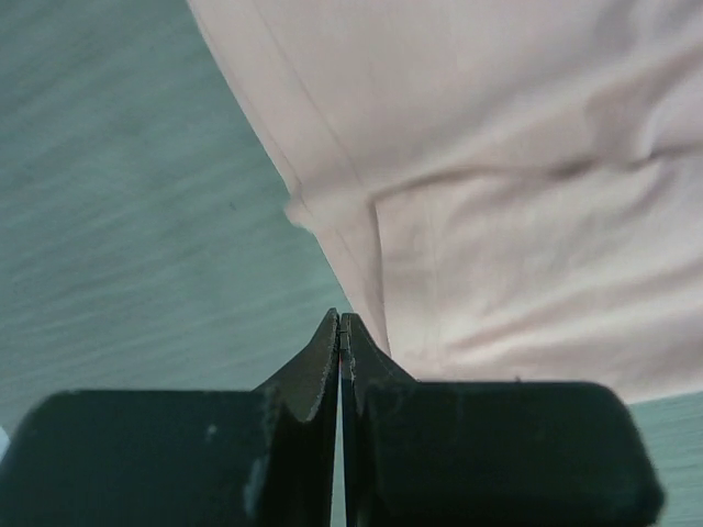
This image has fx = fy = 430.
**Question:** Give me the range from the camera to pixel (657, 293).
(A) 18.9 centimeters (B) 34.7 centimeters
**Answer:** A

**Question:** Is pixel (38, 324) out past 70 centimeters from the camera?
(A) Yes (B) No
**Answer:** B

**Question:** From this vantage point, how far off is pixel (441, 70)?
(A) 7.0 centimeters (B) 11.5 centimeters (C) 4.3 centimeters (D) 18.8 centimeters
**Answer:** D

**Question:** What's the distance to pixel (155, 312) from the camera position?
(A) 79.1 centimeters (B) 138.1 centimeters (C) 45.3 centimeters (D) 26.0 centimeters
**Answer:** D

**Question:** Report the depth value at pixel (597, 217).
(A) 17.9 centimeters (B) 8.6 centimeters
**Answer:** A

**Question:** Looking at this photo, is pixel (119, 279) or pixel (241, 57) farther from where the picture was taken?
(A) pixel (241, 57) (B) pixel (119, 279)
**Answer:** B

